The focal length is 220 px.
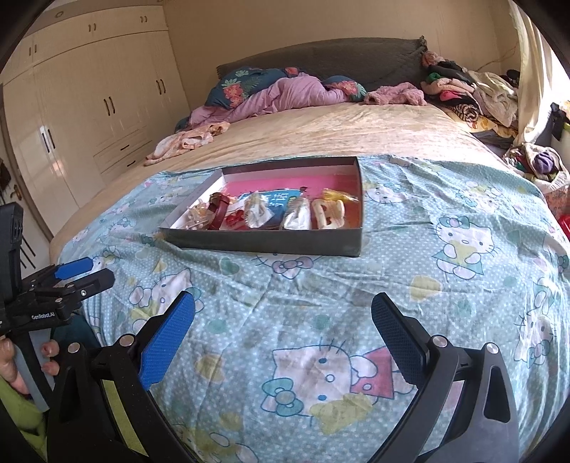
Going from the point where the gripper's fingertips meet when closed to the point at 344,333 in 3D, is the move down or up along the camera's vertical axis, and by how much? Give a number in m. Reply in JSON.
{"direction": "down", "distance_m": 0.054}

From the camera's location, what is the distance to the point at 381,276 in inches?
8.31

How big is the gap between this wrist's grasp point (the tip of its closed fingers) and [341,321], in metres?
0.093

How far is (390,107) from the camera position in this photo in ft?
3.337

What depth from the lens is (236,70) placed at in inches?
52.22

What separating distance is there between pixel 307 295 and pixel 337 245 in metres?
0.064

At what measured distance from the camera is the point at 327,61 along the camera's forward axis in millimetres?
1485

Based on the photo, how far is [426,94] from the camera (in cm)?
122.7

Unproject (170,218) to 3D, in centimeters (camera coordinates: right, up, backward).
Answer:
(-19.5, 2.7, -34.1)

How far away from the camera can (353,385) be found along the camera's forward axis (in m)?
0.140

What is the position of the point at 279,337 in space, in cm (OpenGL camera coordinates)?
(-0.4, -9.8, -19.2)

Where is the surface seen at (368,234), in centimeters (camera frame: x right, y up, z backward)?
(10.9, -0.1, -26.7)

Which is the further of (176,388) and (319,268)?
(319,268)

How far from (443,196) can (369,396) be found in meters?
0.318

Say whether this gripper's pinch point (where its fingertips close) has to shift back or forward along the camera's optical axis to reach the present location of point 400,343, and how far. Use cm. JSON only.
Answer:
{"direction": "back", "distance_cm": 5.5}

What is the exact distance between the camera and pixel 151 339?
68 mm

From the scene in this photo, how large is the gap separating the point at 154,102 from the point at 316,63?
1.936m

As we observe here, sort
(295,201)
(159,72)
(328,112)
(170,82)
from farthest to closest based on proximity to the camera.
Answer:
1. (170,82)
2. (159,72)
3. (328,112)
4. (295,201)

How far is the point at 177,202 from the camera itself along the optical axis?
436 mm

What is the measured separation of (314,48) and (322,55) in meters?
0.110

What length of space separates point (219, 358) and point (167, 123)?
9.713 feet

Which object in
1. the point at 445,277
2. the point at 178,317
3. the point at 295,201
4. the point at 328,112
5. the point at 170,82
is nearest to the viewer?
the point at 178,317

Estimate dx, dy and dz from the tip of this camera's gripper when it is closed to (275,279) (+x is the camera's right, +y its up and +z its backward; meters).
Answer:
(-0.010, -0.015, -0.114)

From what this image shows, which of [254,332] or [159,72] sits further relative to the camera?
[159,72]

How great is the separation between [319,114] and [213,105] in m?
0.784

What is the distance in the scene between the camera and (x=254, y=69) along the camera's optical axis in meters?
1.379

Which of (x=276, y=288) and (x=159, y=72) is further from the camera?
(x=159, y=72)
